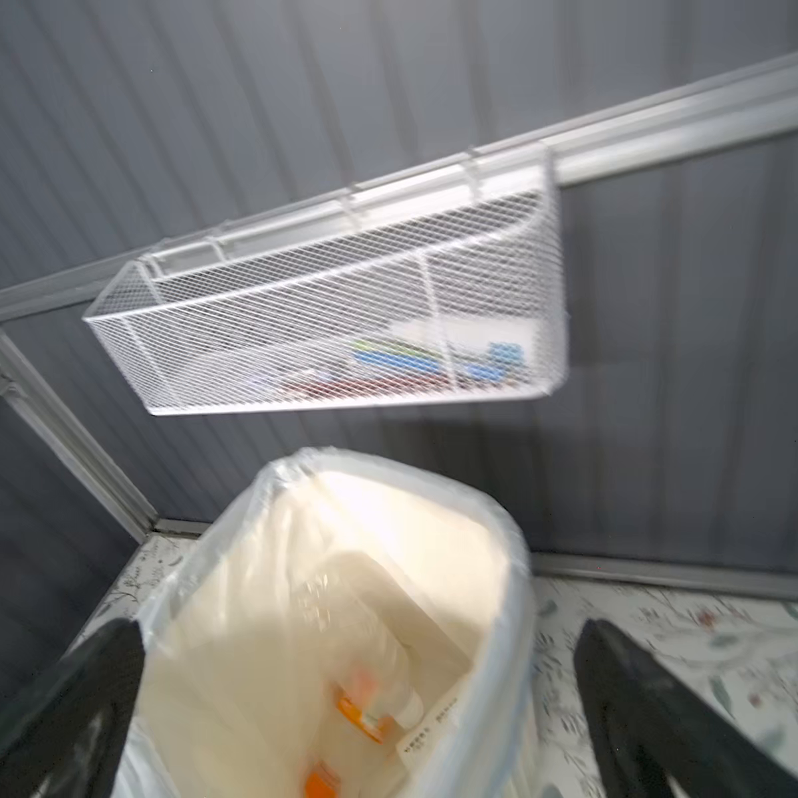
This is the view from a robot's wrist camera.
Tell me which way, left or right, the TCP should go for the white cap.
1) left
2) right
2) right
What's the remaining forward stroke to the white cap?
1) 8 in
2) 4 in
3) 36 in
4) 17 in
1) 8 in
